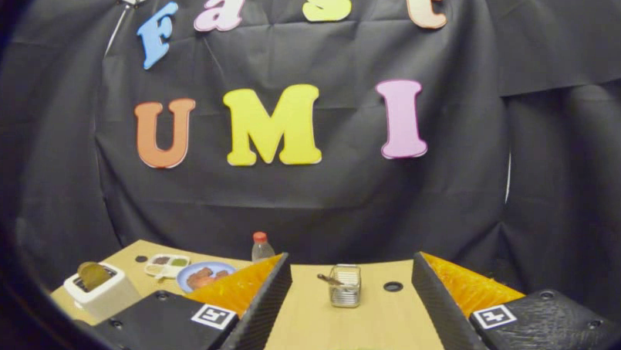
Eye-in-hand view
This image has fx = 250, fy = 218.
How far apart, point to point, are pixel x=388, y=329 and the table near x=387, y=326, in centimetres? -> 1.3 centimetres
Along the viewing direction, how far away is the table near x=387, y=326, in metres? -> 0.457 metres
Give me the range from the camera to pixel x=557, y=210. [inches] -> 18.0 inches
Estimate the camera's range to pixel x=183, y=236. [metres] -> 0.942 metres
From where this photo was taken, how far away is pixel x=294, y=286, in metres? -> 0.674 metres
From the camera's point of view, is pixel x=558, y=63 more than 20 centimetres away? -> Yes
